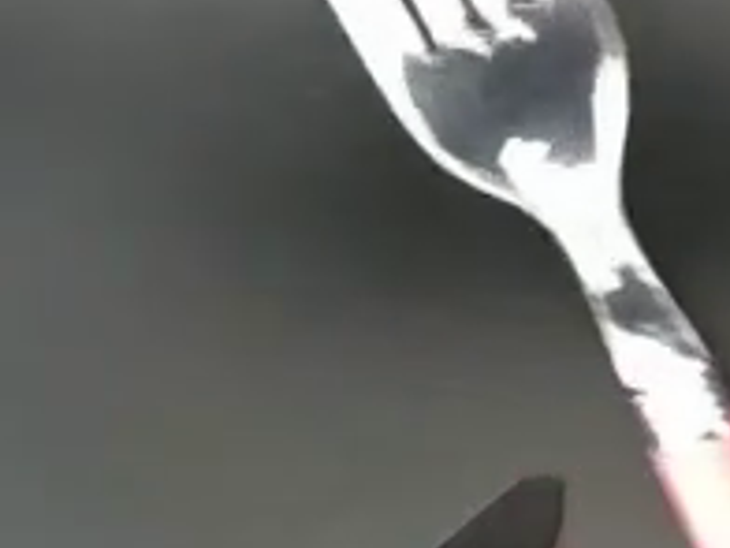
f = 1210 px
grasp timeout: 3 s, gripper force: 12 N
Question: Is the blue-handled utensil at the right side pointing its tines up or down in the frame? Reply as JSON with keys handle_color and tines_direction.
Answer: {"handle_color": "pink, not blue", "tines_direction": "up"}

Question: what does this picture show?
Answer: A close-up wrist-cam view of a fork against a plain grey background, with a dark pointed tip poking in at the bottom edge.

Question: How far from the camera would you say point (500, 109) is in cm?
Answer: 15.0

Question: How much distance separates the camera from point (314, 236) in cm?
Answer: 15.8

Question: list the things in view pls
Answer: A fork, a dark pointed tip that's probably the gripper, and a grey surface.

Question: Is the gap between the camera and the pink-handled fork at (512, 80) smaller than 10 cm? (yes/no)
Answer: No.

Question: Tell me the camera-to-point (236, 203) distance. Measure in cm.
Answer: 15.9

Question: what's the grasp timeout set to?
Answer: The grasp timeout is 3 s.

